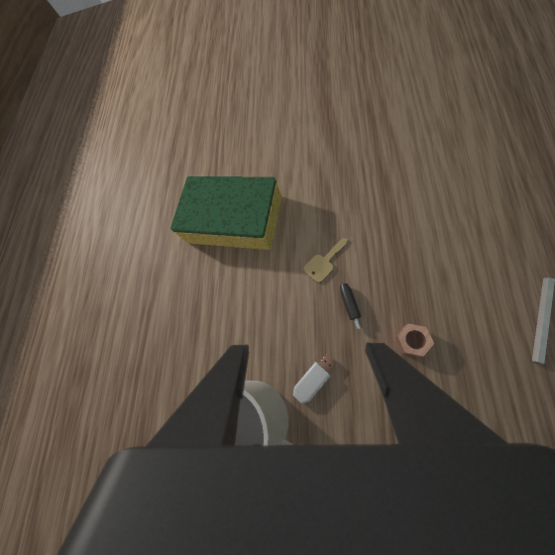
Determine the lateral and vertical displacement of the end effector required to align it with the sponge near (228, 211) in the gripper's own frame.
left by 68 mm; up by 9 mm
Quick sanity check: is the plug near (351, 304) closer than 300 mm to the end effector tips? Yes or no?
yes
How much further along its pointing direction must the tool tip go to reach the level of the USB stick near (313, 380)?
90 mm
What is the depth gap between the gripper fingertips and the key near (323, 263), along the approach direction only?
177 mm
